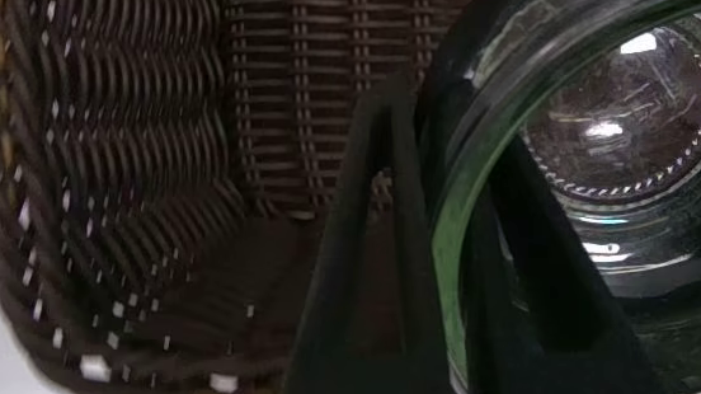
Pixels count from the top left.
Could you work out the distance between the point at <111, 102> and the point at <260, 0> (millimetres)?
Around 79 mm.

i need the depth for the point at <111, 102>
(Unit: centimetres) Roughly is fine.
Around 22 cm.

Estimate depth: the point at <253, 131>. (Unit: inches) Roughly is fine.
Around 11 in.

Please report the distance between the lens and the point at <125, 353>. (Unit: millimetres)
Around 191 mm.

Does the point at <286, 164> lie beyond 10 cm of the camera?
Yes.

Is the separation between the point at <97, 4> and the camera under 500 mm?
Yes.

